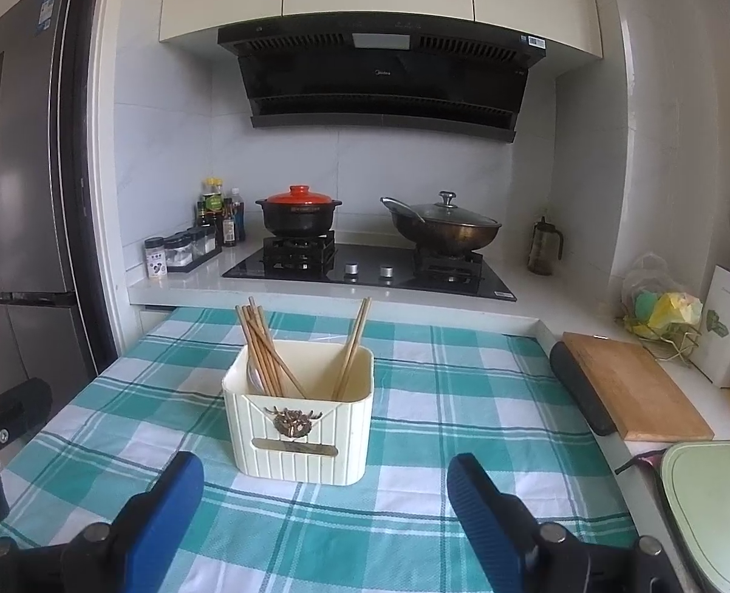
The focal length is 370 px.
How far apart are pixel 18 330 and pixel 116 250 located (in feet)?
2.031

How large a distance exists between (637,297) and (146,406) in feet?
3.475

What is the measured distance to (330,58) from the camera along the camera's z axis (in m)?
0.980

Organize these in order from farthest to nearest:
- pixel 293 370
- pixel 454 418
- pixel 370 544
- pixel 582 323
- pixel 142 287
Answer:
1. pixel 142 287
2. pixel 582 323
3. pixel 454 418
4. pixel 293 370
5. pixel 370 544

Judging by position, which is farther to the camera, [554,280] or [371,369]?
[554,280]

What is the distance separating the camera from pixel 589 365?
55.6 cm

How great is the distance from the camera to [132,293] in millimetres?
859

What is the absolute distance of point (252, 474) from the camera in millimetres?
395

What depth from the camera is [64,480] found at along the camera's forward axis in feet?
1.058

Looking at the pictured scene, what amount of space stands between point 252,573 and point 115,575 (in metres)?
0.303

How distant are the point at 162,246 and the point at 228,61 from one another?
0.821m

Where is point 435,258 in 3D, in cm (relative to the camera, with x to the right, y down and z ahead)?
(19.6, -10.7, 102.3)

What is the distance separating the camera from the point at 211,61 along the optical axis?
1131mm

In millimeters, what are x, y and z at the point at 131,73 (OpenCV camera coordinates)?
(-587, -634, 724)

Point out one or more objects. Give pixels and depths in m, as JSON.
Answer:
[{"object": "cream utensil holder", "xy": [300, 436], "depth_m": 0.369}]

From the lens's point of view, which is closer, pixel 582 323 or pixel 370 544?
pixel 370 544

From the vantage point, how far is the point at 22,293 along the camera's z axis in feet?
2.730

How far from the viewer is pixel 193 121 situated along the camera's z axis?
3.624ft
